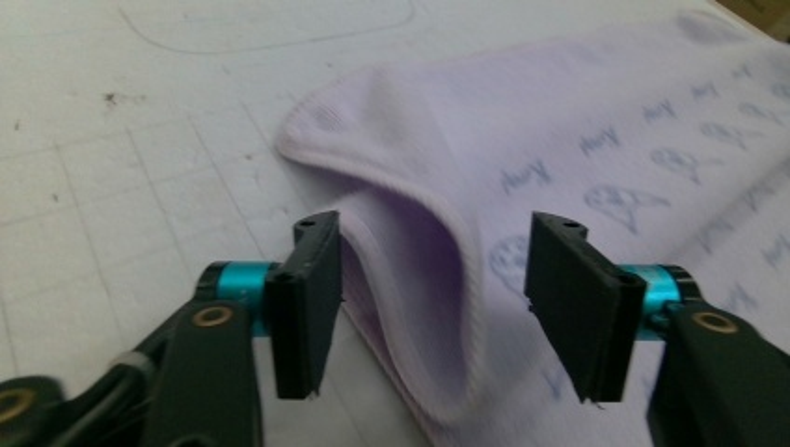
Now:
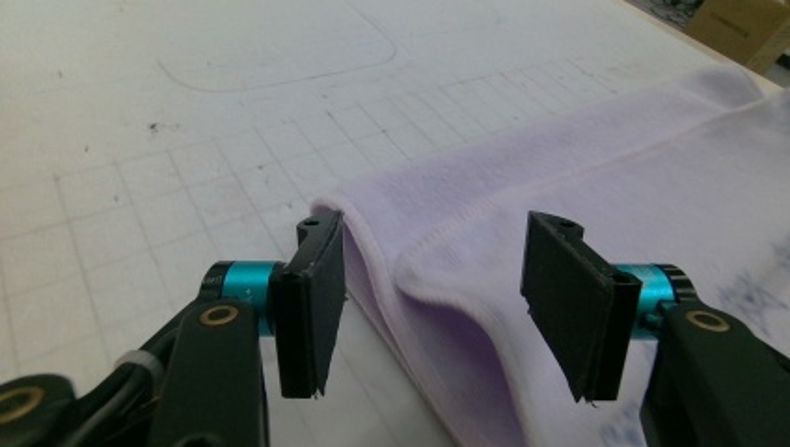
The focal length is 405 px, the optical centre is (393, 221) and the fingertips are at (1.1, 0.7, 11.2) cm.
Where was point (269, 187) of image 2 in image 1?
[259, 184]
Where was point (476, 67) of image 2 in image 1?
[505, 36]
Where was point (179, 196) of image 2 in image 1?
[142, 195]
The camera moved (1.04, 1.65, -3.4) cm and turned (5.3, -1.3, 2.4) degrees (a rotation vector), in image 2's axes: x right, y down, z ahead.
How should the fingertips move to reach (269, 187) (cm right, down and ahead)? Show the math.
In image 1: (259, 184)
Lens distortion: small
With the camera's turn undone = (259, 184) rotated by (-5.3, 1.3, -2.4) degrees = (269, 227)
Parallax in y = 227 − 187 = 40 px
Pixels from centre = 227 − 221 = 6 px
Depth = (focal length × move down − pixels from centre × move ahead) ÷ parallax = (405 × 1.65 − 6 × (-3.4)) ÷ 40 = (668.25 − (-20.4)) ÷ 40 = 688.65 ÷ 40 = 17.2 cm
Right of the camera = (x − centre x) × depth ÷ focal length = (269 − 393) × 17.2 ÷ 405 = -5.3 cm
Down from the camera = (y − centre y) × depth ÷ focal length = (187 − 221) × 17.2 ÷ 405 = -1.4 cm
Offset = (right, down, depth) − fingertips = (-5.3, -1.4, 17.2) − (1.1, 0.7, 11.2) = (-6.4, -2.1, 6.0) cm
Would closing now pinch that exact spot? no
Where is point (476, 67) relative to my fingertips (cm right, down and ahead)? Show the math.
In image 1: (505, 36)
Lens distortion: small
With the camera's turn undone = (505, 36) rotated by (-5.3, 1.3, -2.4) degrees = (504, 74)
Parallax in x = 504 − 476 = 28 px
Pixels from centre = 504 − 393 = 111 px
Depth = (focal length × move right − pixels from centre × move ahead) ÷ parallax = (405 × 1.04 − 111 × (-3.4)) ÷ 28 = (421.2 − (-377.4)) ÷ 28 = 798.6 ÷ 28 = 28.5 cm
Right of the camera = (x − centre x) × depth ÷ focal length = (476 − 393) × 28.5 ÷ 405 = 5.8 cm
Down from the camera = (y − centre y) × depth ÷ focal length = (67 − 221) × 28.5 ÷ 405 = -10.8 cm
Offset = (right, down, depth) − fingertips = (5.8, -10.8, 28.5) − (1.1, 0.7, 11.2) = (4.7, -11.5, 17.3) cm
Would closing now pinch that exact spot? no
